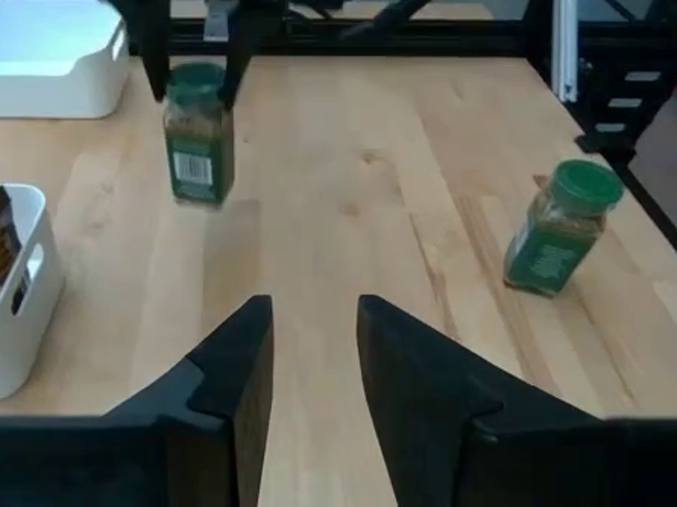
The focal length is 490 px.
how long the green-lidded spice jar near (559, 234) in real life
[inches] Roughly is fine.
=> 4 inches
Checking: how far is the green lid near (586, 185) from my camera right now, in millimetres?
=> 335 millimetres
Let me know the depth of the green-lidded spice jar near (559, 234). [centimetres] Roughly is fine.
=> 35 centimetres
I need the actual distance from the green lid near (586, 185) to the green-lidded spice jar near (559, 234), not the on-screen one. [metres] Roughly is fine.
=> 0.04 metres
